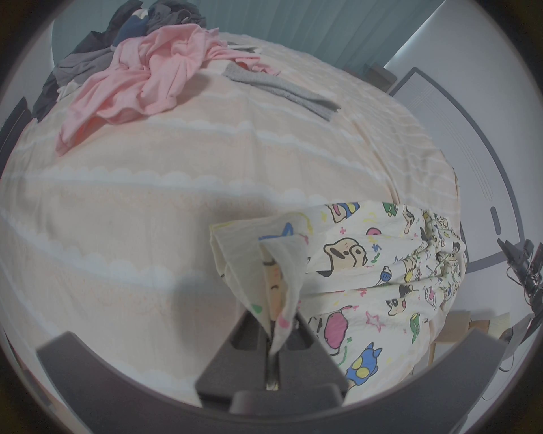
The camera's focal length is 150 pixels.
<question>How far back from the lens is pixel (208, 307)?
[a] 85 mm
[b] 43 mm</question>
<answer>[a]</answer>
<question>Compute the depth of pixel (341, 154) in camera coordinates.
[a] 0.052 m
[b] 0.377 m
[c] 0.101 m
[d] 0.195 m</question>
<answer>[d]</answer>
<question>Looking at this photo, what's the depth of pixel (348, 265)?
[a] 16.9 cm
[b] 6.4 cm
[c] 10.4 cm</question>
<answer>[c]</answer>
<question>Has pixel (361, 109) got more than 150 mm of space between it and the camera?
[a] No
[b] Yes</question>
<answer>[b]</answer>
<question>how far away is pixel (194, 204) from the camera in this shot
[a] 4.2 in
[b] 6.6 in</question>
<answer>[a]</answer>
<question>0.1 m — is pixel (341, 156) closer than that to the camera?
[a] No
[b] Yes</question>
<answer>[a]</answer>
